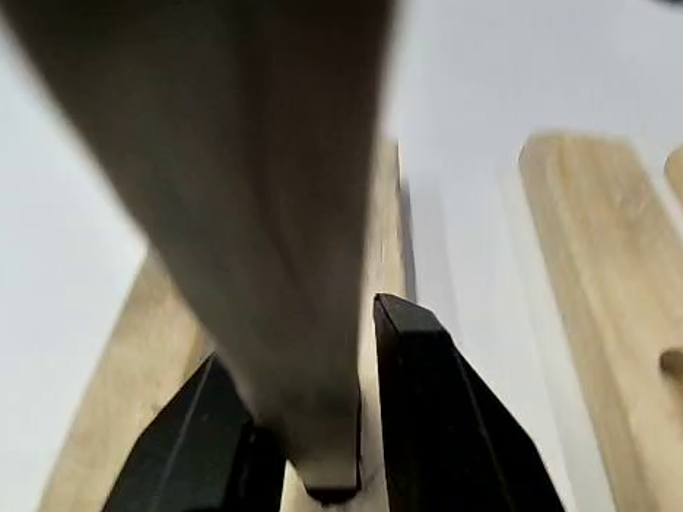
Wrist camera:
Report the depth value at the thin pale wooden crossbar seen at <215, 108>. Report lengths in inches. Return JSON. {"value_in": 1.3}
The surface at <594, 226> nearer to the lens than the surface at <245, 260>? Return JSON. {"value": false}
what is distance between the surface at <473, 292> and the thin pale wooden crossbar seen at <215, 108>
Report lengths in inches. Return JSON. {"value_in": 5.6}
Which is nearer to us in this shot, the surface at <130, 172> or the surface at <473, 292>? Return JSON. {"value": "surface at <130, 172>"}
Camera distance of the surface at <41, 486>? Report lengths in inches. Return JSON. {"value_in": 4.8}
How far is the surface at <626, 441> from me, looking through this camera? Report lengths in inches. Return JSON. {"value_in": 4.5}
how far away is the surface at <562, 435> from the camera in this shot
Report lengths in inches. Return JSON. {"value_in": 5.2}
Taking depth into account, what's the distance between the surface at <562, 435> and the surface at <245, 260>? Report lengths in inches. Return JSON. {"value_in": 5.0}
